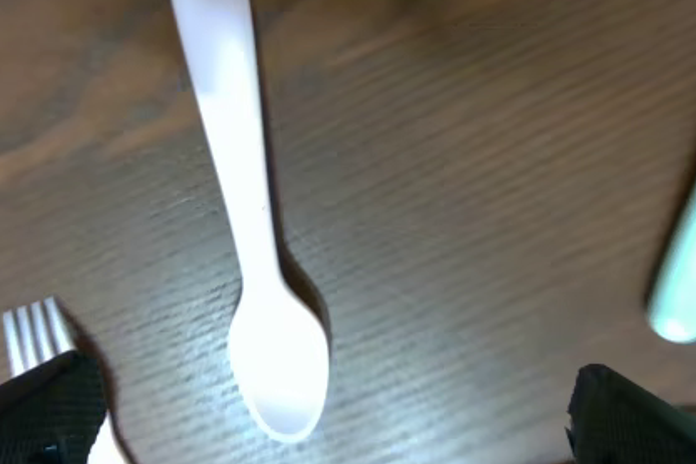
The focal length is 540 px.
What's the camera's distance to the white spoon located at <279, 348>?
[A] 86.0 centimetres
[B] 187.8 centimetres
[C] 39.4 centimetres
[D] 18.0 centimetres
Answer: D
how much left or right till im lined up with the white spoon located at <279, 348>
I need it in cm.
Answer: 1.8 centimetres left
